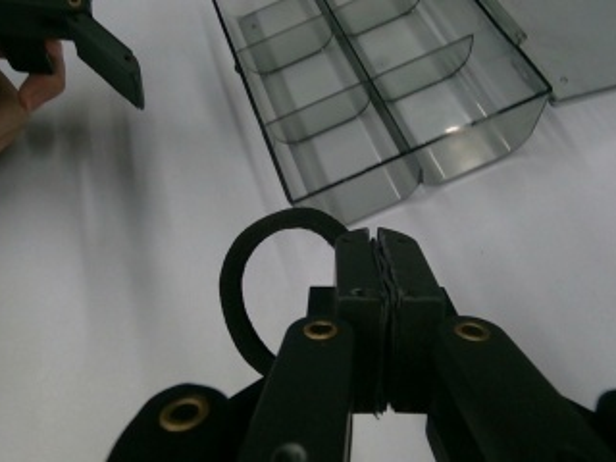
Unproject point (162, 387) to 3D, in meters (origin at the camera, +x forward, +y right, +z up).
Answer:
(0.211, -0.072, -0.078)

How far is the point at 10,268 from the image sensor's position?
0.867 ft

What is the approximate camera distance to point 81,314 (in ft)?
0.786

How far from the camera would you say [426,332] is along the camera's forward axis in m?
0.073

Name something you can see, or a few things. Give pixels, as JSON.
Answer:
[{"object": "ring", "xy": [235, 280]}]

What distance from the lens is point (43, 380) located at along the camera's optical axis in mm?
229

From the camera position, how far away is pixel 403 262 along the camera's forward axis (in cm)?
8.4

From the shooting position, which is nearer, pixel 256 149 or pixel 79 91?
pixel 256 149

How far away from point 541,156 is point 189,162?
0.663ft

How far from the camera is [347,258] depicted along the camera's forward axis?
88 millimetres

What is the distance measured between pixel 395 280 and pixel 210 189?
192mm

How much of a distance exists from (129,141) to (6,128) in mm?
66

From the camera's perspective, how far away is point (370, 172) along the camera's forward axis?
0.180 meters

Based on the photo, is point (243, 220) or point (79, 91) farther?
point (79, 91)

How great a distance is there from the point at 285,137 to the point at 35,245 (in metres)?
0.171

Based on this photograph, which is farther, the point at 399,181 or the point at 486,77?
the point at 486,77

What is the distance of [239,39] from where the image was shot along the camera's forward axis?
289 millimetres

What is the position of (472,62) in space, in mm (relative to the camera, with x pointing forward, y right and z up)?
(232, 94, 96)
